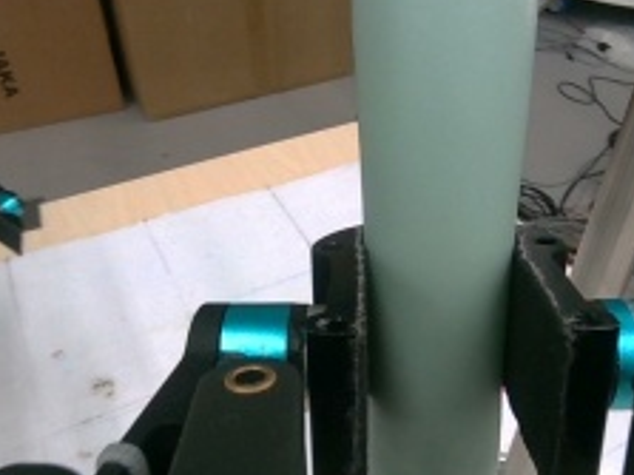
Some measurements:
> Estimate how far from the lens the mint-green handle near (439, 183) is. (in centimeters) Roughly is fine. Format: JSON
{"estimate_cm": 8}
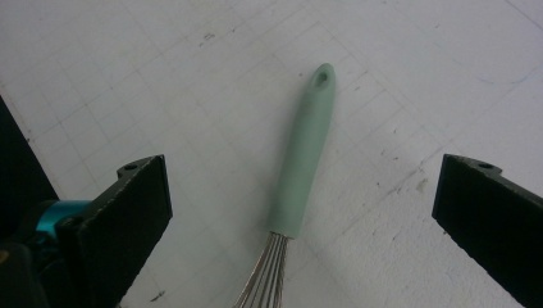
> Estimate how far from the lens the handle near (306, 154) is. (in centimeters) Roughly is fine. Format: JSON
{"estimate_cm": 18}
